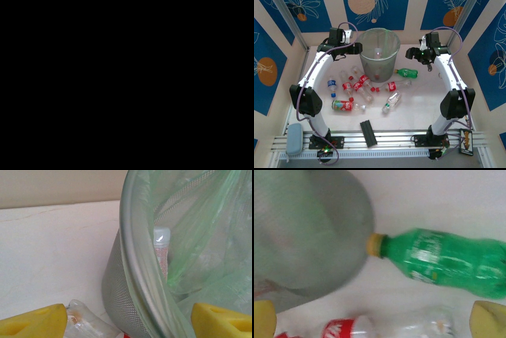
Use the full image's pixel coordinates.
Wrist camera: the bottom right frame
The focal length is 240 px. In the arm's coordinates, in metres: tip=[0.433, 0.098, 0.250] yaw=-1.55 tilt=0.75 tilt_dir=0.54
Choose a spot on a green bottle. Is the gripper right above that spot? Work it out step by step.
Green bottle: pixel (452, 261)
Spot straight below the gripper: (440, 285)
Offset right in the image ≈ 0.014 m
Offset up in the image ≈ 0.026 m
Image right, in the arm's axes = (cos(yaw), sin(yaw)) = (cos(-1.55), sin(-1.55)) = (0.021, -1.000)
Image up, in the arm's axes = (-sin(yaw), cos(yaw)) = (1.000, 0.021)
Move = offset right × image right + offset up × image up = 0.014 × (0.021, -1.000) + 0.026 × (1.000, 0.021) = (0.026, -0.013) m
Target = tip + move = (0.433, 0.098) + (0.026, -0.013) = (0.459, 0.085) m
Distance to move = √(0.026² + (-0.013)²) = 0.029 m
Lined up (within 0.02 m)? 0.029 ≥ 0.02, so no
